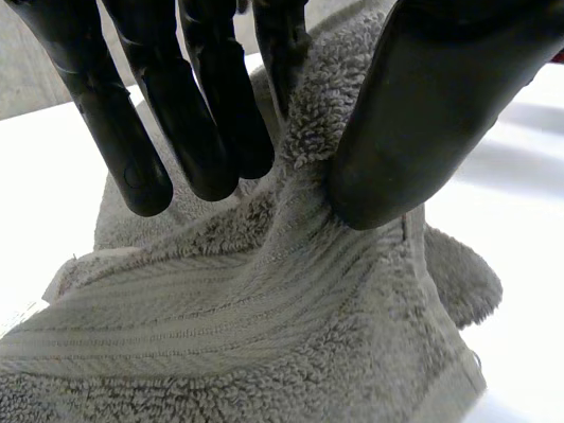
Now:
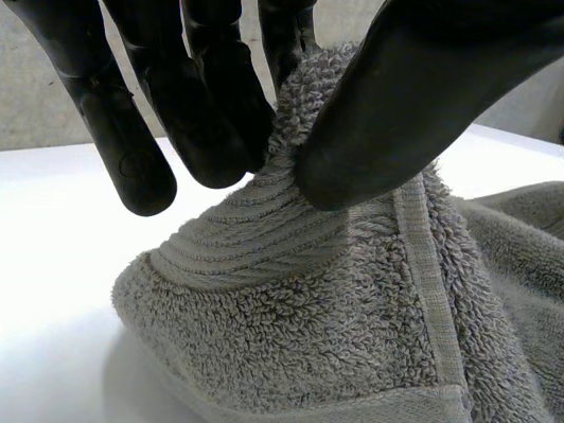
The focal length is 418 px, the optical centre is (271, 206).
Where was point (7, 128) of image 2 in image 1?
out of view
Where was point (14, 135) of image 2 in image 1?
out of view
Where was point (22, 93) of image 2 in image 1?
out of view
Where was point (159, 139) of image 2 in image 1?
[27, 115]
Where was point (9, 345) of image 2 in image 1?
out of view
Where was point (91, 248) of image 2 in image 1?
out of view
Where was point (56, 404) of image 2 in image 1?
out of view
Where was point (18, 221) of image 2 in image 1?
out of view
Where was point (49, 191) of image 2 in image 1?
out of view
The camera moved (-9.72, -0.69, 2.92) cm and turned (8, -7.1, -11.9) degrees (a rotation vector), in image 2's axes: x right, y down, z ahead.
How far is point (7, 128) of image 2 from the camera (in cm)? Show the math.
Match in image 1: out of view, so can't triangulate
Depth ≈ 64.6 cm
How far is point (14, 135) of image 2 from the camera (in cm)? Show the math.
Match in image 1: out of view, so can't triangulate
Depth ≈ 65.2 cm
